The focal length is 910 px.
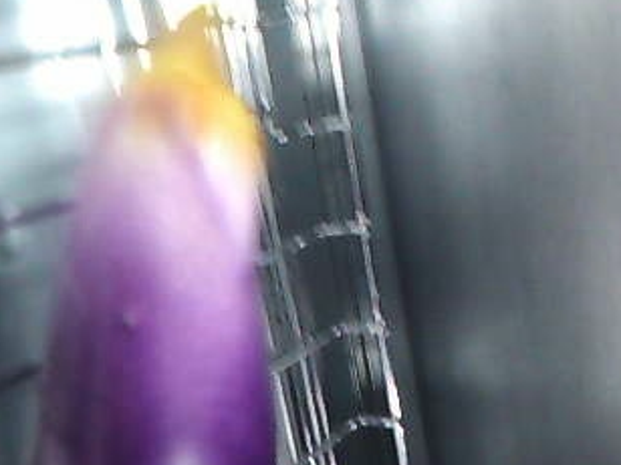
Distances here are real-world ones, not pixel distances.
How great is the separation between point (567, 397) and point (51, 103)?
163 mm

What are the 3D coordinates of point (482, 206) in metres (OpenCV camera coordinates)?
(0.048, -0.007, 0.264)

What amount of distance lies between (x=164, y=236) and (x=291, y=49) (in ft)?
0.52

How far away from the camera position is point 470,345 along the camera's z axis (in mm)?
275

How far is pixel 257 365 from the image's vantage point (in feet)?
0.39

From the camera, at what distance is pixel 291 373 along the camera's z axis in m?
0.27

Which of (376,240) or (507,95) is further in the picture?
(376,240)

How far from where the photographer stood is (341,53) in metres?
0.27

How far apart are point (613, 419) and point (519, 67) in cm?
10.0

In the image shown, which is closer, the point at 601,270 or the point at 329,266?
the point at 601,270

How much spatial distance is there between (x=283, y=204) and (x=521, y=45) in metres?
0.07

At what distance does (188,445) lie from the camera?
0.11m

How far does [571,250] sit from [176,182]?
161 mm

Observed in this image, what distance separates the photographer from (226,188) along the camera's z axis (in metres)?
0.12

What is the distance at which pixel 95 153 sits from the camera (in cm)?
12.9

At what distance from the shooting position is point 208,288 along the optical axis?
0.384 ft

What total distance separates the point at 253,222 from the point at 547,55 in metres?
0.15

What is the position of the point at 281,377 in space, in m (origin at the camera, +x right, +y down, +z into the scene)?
(-0.008, 0.043, 0.268)

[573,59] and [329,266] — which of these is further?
[329,266]

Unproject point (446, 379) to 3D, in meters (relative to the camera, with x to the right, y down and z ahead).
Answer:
(0.041, 0.045, 0.281)

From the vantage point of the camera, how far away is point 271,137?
26.3cm
